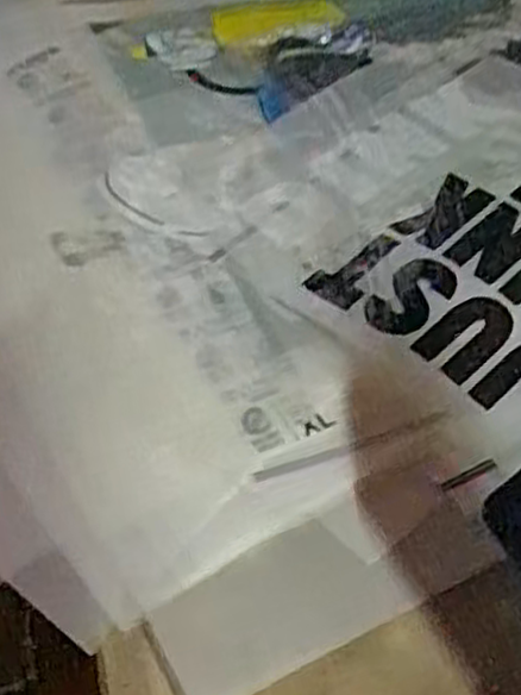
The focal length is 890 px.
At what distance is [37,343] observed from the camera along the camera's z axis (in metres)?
0.436

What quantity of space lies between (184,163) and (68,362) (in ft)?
0.510

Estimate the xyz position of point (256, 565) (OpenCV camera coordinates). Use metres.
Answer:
(-0.002, 0.086, 0.342)

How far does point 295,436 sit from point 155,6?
0.399 metres

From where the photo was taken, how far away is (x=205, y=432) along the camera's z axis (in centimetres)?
38.3

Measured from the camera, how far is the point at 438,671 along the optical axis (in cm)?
31.7

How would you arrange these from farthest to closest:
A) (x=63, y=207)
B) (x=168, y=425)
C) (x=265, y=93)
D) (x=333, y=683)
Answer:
1. (x=265, y=93)
2. (x=63, y=207)
3. (x=168, y=425)
4. (x=333, y=683)

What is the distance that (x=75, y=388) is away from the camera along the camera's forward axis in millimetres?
412

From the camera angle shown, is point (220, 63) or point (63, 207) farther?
point (220, 63)

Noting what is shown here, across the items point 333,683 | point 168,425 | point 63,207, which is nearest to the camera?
point 333,683

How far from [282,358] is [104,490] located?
10.6cm

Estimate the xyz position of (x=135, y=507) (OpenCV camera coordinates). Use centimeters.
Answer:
(-5.1, 6.6, 35.7)

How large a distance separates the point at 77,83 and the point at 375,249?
0.734ft

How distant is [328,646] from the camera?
0.322 meters

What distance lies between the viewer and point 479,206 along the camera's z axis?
465 mm

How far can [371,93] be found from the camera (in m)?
0.531

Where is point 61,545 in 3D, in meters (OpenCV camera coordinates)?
(-0.081, 0.081, 0.352)

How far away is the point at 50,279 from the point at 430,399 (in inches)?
7.93

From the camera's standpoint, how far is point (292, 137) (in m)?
0.521

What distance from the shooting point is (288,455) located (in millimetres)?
377

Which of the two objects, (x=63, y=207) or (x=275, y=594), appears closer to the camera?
(x=275, y=594)

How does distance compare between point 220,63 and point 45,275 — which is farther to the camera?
point 220,63

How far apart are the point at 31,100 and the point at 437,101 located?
0.247 m
